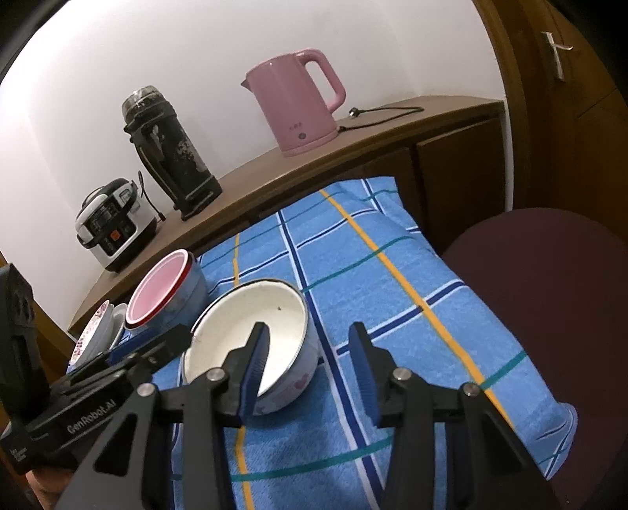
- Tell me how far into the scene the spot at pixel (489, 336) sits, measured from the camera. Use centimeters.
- About 11.9 centimeters.
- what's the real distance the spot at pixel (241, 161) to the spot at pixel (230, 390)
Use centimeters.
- About 78.3 centimeters.
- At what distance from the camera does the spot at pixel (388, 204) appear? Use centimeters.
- About 33.3 centimeters.
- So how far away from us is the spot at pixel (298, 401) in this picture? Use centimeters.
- About 14.6 centimeters.
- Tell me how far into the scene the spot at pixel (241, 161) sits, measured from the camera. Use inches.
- About 28.3 inches.
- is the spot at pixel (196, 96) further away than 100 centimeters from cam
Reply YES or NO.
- NO.
